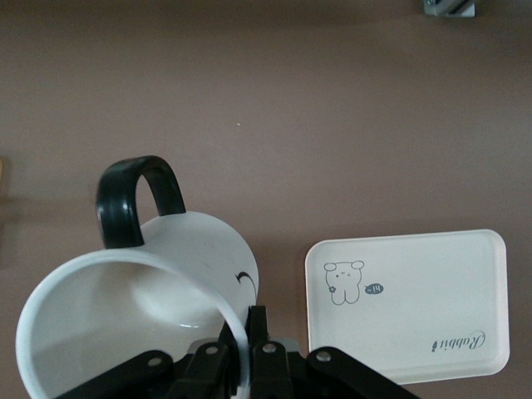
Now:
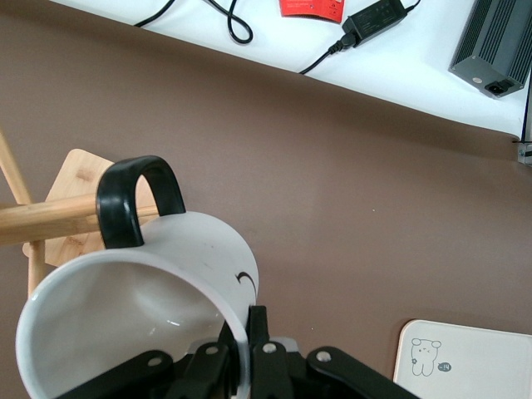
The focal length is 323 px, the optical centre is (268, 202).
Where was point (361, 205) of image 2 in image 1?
[219, 122]
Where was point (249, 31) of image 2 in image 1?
out of view
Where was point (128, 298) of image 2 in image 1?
moved
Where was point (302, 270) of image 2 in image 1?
hidden
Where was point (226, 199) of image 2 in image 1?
[55, 155]
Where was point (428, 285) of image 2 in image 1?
[332, 198]
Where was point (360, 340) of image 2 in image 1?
hidden
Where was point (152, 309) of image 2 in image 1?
moved
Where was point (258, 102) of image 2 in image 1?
[62, 34]
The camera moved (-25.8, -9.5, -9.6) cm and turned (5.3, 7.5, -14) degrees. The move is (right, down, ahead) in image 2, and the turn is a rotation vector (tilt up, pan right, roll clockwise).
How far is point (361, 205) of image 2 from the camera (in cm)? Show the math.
In image 1: (219, 122)
Lens distortion: small
Corrected for the turn = (219, 122) rotated by (-5.3, -7.5, 14) degrees = (194, 137)
Shift in x = 194 - 361 = -167 px
Pixels from centre = 194 - 268 = -74 px
Depth = (focal length * move right - pixels from centre * move ahead) / shift = (323 * (-25.8) - (-74) * (-9.6)) / (-167) = (-8333.4 - 710.4) / (-167) = -9043.8 / (-167) = 54.2 cm
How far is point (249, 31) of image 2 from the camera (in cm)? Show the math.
In image 1: out of view, so can't triangulate
Depth: about 51.7 cm
